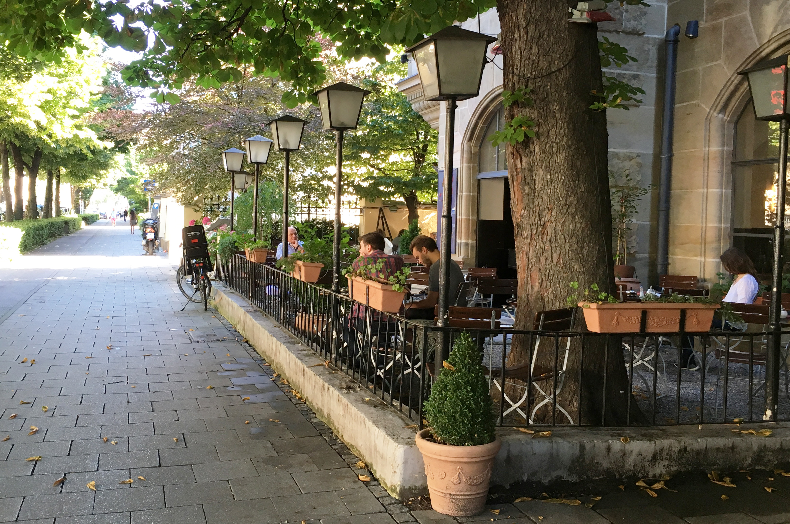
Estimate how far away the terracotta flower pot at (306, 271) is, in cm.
760.5
